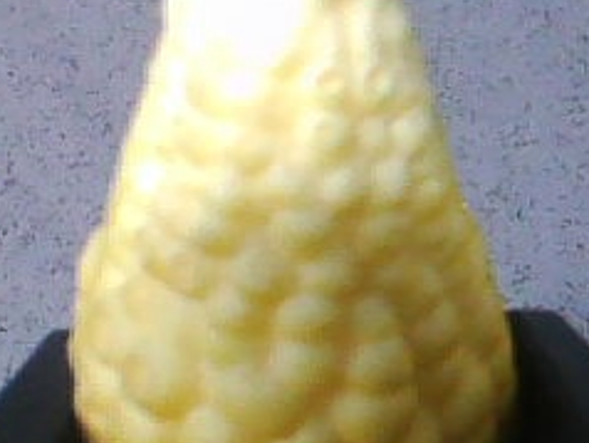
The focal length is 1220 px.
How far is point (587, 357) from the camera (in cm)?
10.5
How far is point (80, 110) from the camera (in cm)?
51.6
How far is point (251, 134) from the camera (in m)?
0.09
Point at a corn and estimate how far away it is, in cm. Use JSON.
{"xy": [293, 345], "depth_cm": 9.0}
